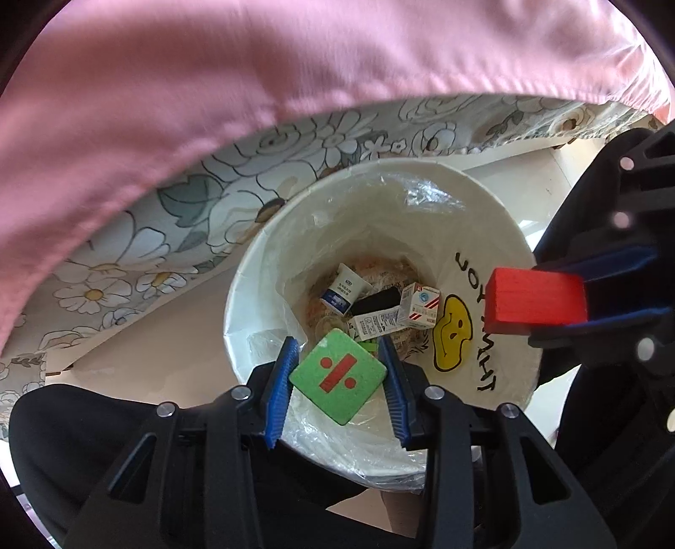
Q1. depth check: pixel 395,355 beyond pixel 336,288? (yes/no)
A1. no

Q2. What's the 3D distance pixel 135,217 to pixel 500,111? Report lengths in cm. Just the number.
A2. 25.1

Q3. I'd like the distance from the camera to pixel 135,217. Report lengths in cm. Just the number.
A3. 8.4

Q4. So how far away from us is pixel 456,100 in this picture? Report lengths in cm. Just the number.
A4. 13.0

Q5. What's the depth to pixel 445,131? Report lengths in cm. Just the number.
A5. 17.0

Q6. what's the real distance pixel 395,355 to pixel 445,131
Report lengths in cm. Just the number.
A6. 17.6

Q7. Quick one: pixel 216,419 or pixel 500,111, which is farther out from the camera?
A7. pixel 500,111

